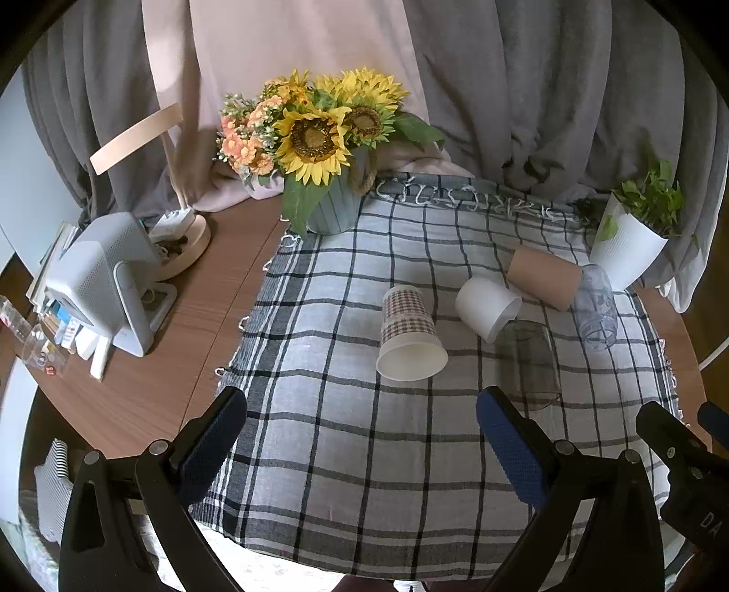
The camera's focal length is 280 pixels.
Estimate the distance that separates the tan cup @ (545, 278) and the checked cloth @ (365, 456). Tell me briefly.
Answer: Close to 32 centimeters.
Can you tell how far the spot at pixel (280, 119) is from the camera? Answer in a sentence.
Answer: I'd estimate 25 centimeters.
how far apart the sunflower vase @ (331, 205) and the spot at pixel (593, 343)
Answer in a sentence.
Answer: They're about 46 centimeters apart.
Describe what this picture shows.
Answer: Black robot grippers reach over a wooden table with a plaid cloth, where several cups lie on their sides in front of a vase of sunflowers, a potted plant and grey and pink curtains.
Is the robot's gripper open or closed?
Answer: The gripper is open.
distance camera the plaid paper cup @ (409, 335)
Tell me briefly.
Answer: About 27 centimeters from the camera.
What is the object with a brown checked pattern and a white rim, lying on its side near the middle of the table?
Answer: A paper cup
